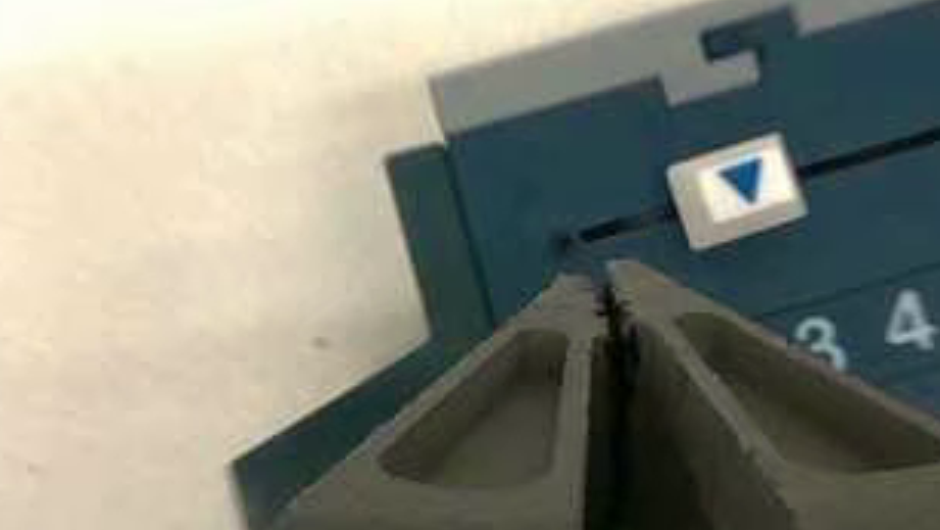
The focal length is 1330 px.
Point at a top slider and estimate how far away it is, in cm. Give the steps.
Position in the image: (739, 188)
Edges: (676, 211), (795, 171)
Size in pixels = √((795 - 676)² + (211 - 171)²) = 126 px
Physical size ≈ 2.1 cm
Depth = focal length · physical size / size in pixels = 1330 · 2.1 / 126 = 22.2 cm
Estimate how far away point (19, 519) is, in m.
0.299
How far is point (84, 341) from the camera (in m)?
0.305
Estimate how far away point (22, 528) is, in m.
0.299
